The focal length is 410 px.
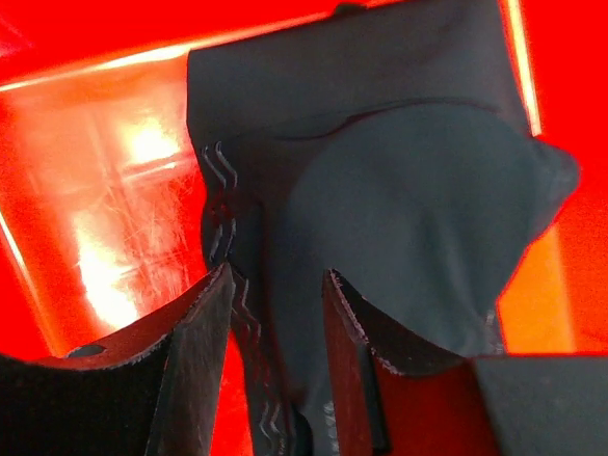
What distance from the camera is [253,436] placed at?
0.631ft

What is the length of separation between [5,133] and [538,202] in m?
0.213

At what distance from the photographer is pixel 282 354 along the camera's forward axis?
0.168m

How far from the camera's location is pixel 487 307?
185mm

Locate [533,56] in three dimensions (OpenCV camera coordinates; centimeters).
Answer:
(11.2, -8.4, 20.0)

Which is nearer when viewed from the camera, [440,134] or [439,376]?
[439,376]

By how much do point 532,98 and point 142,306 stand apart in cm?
21.2

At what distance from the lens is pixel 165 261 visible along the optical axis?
170 mm

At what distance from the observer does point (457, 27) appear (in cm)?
17.2

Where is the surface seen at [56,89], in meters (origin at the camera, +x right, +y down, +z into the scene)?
(-0.093, -0.052, 0.149)

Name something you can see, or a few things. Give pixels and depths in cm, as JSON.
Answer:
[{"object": "black cloth", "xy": [408, 183], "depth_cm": 16.4}, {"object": "tray floor", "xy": [87, 183], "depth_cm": 15.8}]

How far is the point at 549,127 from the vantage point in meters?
0.207

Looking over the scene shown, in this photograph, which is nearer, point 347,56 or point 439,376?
point 439,376

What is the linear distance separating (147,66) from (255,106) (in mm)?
45

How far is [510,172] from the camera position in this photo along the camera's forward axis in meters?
0.170

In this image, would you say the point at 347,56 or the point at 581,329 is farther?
the point at 581,329

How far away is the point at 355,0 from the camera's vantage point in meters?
0.167

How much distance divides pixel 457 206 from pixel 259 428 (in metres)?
0.135
